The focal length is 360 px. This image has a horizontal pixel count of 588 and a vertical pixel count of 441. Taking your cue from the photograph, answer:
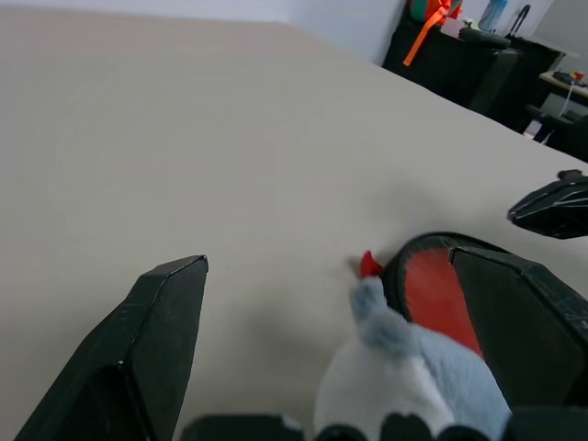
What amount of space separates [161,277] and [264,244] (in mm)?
145

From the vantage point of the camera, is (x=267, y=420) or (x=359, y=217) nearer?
(x=267, y=420)

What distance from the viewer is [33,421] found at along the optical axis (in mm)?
53

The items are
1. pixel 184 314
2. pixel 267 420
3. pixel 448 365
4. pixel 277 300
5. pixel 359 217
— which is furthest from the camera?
pixel 359 217

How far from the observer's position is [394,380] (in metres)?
0.114

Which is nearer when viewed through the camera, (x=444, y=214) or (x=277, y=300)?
(x=277, y=300)

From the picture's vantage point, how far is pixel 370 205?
0.291 metres

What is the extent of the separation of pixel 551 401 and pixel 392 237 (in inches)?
8.02

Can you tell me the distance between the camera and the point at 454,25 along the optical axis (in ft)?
3.624

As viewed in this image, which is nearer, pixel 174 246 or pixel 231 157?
pixel 174 246

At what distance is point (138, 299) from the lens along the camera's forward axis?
72 millimetres

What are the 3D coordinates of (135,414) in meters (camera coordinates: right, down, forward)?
(-0.027, 0.033, 0.061)

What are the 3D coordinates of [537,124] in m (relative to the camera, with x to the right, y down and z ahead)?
(0.782, -0.315, 1.154)

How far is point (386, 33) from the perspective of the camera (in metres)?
1.205

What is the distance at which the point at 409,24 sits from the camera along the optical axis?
47.44 inches

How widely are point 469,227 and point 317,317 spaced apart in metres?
0.184

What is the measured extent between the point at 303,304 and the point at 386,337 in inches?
3.20

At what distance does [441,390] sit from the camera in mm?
114

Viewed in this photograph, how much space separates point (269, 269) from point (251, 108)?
0.221 meters

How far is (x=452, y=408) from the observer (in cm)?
11.0

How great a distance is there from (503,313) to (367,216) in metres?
0.199

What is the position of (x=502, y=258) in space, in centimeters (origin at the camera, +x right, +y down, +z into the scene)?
(4.9, 0.9, 8.5)

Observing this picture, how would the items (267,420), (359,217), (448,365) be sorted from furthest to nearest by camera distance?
(359,217)
(448,365)
(267,420)
